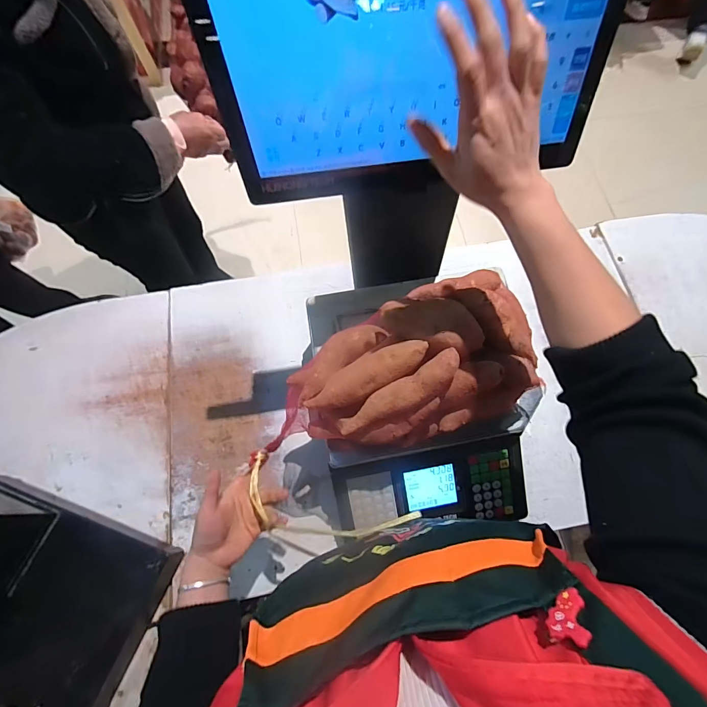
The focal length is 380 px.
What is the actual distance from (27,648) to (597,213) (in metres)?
2.631

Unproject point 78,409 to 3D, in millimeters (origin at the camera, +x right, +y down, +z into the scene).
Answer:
(-526, 112, 782)

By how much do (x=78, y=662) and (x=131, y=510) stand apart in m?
0.218

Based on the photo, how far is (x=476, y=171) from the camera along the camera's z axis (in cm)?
33.3

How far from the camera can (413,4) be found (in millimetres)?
332

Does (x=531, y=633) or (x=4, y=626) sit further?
(x=4, y=626)

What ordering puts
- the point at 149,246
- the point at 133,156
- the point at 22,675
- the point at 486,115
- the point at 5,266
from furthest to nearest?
the point at 5,266
the point at 149,246
the point at 133,156
the point at 22,675
the point at 486,115

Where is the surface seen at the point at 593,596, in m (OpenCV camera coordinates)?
(0.149, 0.151, 0.213)

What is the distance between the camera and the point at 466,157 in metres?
0.331

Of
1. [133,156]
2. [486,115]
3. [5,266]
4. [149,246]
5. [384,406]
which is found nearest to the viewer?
[486,115]

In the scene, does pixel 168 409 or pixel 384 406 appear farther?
pixel 168 409

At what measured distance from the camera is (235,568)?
2.150 feet

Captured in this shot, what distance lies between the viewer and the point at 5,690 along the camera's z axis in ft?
1.890

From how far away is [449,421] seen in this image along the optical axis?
507mm

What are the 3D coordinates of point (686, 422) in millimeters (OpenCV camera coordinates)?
(261, 54, 270)

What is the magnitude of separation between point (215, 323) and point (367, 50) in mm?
604

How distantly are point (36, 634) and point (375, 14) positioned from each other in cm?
90.7

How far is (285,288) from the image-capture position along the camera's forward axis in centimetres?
84.7

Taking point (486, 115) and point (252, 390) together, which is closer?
point (486, 115)

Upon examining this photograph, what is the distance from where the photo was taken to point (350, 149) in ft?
1.356

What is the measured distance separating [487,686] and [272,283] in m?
0.776

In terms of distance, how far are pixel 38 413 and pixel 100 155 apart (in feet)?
1.657

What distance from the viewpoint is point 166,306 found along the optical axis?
854 mm
